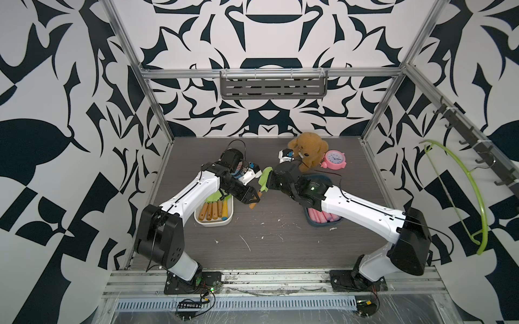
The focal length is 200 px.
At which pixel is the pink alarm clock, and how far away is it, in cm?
(333, 159), 110.1 cm
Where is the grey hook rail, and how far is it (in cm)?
(508, 176), 51.4 cm
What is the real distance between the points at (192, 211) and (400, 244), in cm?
45.7
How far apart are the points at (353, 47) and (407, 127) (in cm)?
43.1
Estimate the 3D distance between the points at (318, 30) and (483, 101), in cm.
59.4
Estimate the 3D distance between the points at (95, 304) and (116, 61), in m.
0.896
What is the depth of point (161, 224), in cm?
49.1
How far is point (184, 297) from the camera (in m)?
0.729
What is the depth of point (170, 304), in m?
0.714
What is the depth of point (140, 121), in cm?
97.5
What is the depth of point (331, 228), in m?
0.887
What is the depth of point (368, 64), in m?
0.942
